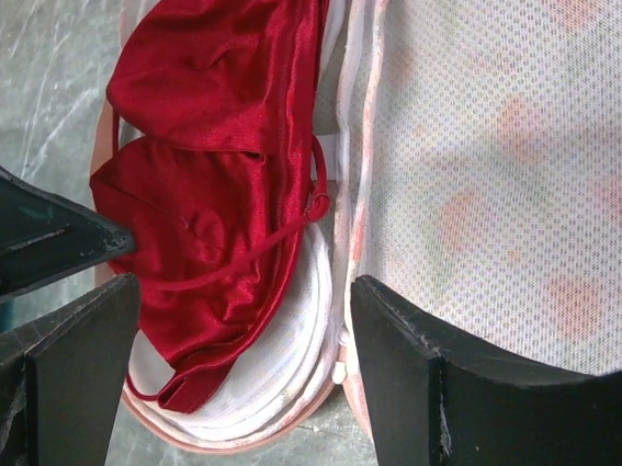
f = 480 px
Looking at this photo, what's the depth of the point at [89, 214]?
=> ~244 millimetres
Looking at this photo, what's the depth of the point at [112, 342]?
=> ~118 millimetres
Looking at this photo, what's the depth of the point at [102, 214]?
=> ~269 millimetres
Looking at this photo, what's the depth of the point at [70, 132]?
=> ~386 millimetres
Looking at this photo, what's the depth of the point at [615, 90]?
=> ~191 millimetres
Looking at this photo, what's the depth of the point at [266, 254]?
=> ~233 millimetres
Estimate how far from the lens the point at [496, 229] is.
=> ~209 millimetres
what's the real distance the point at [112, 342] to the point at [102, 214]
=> ~171 millimetres
